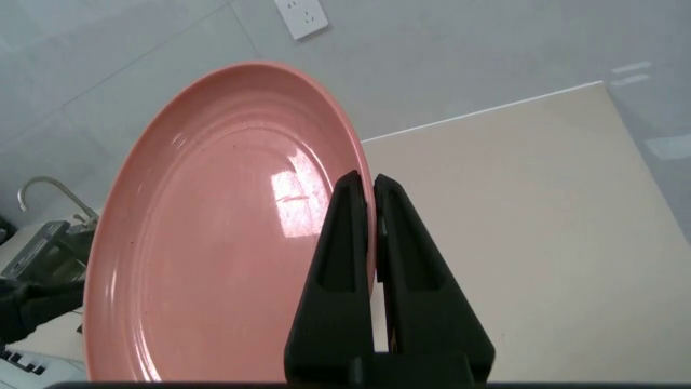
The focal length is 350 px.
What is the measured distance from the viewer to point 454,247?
47.2 cm

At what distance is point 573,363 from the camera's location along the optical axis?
0.31m

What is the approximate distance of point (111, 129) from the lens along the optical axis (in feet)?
3.37

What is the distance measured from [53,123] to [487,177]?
4.057 feet

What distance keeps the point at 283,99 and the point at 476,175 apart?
47.1 cm

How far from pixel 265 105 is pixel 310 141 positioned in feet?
0.10

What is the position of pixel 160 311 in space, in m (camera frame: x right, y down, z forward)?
(-0.087, 0.055, 0.168)

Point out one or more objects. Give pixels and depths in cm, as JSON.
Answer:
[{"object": "plate", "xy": [216, 238], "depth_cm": 16.6}]

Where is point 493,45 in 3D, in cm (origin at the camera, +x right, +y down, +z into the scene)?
(26.6, -26.3, 62.2)

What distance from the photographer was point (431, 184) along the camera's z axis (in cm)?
59.9

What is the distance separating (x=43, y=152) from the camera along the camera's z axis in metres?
1.20

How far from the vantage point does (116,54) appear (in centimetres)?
83.6

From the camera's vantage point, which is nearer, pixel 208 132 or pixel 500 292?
pixel 208 132

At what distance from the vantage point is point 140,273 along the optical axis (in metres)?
0.17

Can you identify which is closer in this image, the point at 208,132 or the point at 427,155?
the point at 208,132

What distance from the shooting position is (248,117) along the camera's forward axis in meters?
0.17

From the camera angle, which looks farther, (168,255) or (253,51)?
(253,51)

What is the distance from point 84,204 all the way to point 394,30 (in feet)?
4.45
